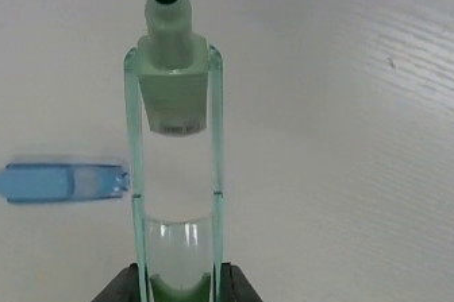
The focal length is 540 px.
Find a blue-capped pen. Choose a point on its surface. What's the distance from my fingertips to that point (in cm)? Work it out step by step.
Where the fingertips would meet: at (182, 276), depth ≈ 14.9 cm
Blue-capped pen: at (23, 182), depth ≈ 34.0 cm
Ahead = object depth - fingertip depth = 34.0 - 14.9 = 19.1 cm
Right of the fingertips ≈ -10.8 cm
Down from the fingertips ≈ -3.5 cm
Total distance = sqrt(ahead^2 + right^2 + down^2) = sqrt(19.1^2 + (-10.8)^2 + (-3.5)^2) = 22.2 cm
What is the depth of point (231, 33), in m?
0.310
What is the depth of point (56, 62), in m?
0.337
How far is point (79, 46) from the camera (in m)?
0.333
